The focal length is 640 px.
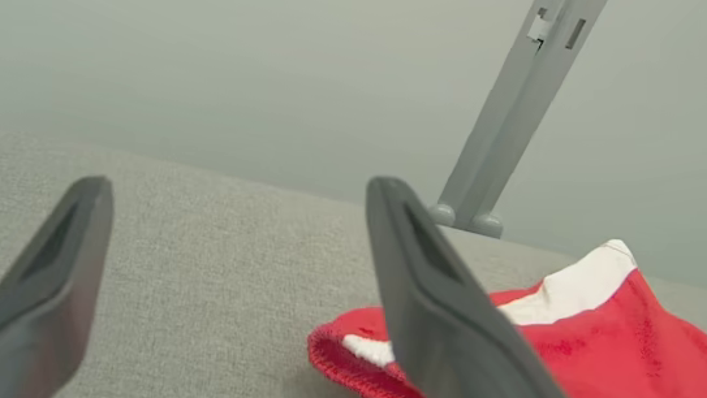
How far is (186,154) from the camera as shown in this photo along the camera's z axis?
75.1 cm

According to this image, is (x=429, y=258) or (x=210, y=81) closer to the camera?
(x=429, y=258)

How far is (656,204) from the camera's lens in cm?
88.7

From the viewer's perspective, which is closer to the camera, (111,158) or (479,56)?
(111,158)

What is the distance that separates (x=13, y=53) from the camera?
0.655 meters

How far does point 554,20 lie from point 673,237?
0.357m

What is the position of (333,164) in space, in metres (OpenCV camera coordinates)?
(-0.025, -0.043, 0.789)

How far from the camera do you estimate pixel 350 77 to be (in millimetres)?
735

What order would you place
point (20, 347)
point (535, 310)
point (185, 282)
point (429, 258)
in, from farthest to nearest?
point (535, 310)
point (185, 282)
point (429, 258)
point (20, 347)

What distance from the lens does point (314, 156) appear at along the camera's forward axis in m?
0.780

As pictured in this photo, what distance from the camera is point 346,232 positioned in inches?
17.96

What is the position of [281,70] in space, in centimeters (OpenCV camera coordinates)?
(-8.1, -14.7, 71.8)

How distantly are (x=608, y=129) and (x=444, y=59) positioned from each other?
0.223 meters

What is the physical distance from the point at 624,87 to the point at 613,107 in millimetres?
25

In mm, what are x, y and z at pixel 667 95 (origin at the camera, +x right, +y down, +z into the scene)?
(355, -121, 806)

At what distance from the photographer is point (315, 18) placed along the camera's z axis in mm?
693

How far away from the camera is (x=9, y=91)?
0.676m

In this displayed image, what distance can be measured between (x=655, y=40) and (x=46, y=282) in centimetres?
80.7

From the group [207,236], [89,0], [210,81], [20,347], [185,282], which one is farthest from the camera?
[210,81]

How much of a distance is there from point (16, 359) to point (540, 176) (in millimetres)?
821

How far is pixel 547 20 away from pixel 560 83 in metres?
0.080

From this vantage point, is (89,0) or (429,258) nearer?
(429,258)

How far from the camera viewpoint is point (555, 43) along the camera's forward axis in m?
0.754
